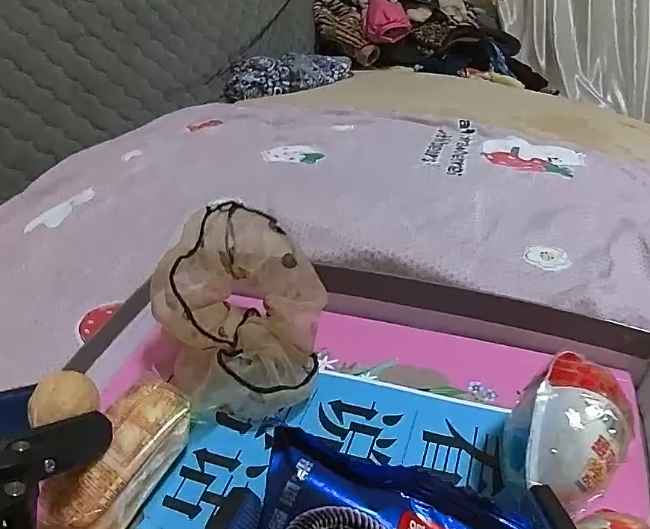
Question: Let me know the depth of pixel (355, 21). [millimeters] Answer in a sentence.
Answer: The camera is 1452 mm from pixel (355, 21).

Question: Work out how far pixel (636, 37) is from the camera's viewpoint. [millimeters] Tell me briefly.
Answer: 1663 mm.

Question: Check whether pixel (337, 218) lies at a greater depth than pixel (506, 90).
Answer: No

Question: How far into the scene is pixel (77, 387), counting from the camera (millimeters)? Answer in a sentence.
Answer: Pixel (77, 387) sits about 162 mm away.

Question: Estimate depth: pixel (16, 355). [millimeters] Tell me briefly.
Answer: 260 mm from the camera.

